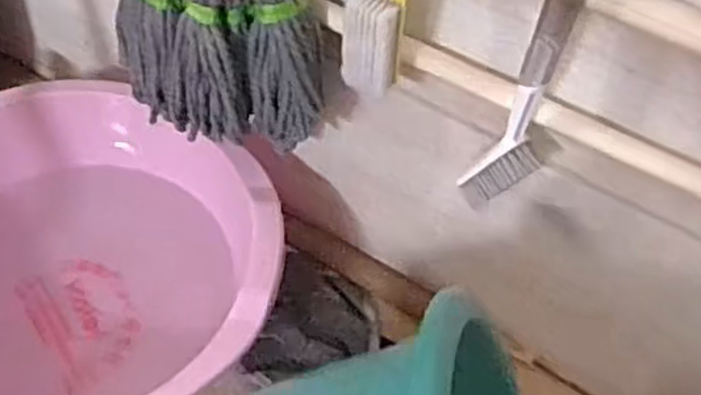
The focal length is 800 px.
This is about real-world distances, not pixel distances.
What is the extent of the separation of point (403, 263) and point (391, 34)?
0.379 meters

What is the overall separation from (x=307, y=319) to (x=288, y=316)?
2.0cm

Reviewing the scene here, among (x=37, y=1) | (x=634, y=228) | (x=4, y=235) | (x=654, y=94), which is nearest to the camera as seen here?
(x=654, y=94)

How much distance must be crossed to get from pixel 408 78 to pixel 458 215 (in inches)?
6.58

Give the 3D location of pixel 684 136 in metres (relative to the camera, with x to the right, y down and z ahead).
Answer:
(0.240, -0.045, 0.592)

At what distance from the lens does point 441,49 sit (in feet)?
2.025

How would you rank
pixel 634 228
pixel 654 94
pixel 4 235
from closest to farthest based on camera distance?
pixel 654 94
pixel 634 228
pixel 4 235

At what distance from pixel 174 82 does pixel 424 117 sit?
0.221 metres

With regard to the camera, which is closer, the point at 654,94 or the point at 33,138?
the point at 654,94

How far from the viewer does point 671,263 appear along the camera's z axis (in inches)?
26.93

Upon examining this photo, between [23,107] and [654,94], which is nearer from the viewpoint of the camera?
[654,94]

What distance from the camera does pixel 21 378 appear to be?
786 mm

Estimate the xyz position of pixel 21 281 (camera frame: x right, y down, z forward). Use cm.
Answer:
(-34.1, 8.6, 81.7)

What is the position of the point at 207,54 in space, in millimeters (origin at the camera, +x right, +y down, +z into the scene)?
(-109, -108, 594)

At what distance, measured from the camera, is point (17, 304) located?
808 millimetres

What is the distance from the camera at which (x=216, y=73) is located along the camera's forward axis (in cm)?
60.6

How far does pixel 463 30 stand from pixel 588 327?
0.346 metres

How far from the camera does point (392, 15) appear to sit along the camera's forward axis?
0.530 m

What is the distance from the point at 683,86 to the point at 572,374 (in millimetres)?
378

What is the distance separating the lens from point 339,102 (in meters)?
0.755

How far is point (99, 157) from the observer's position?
2.793ft

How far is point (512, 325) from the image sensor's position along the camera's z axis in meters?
0.845

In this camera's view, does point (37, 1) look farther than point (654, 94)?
Yes
